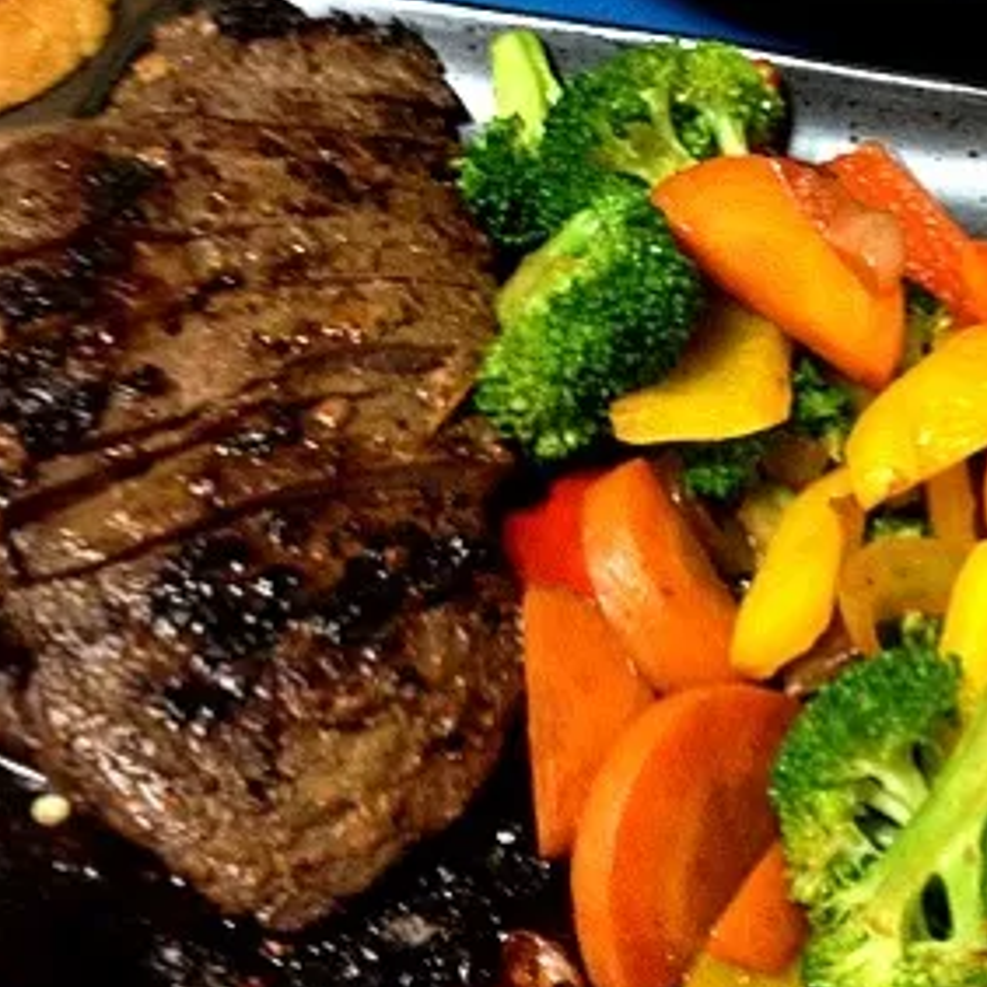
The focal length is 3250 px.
Distance from camera to the grilled steak: does it exceed 70 cm? Yes or no?
No
I'd like the distance from the camera to the broccoli floret at (943, 880).
45.2 cm
For the log: distance between the broccoli floret at (943, 880) and the grilled steak at (229, 456)?
12.3 cm
Distance between the carrot slice at (673, 838) and the surface at (768, 673) please
3.4 cm
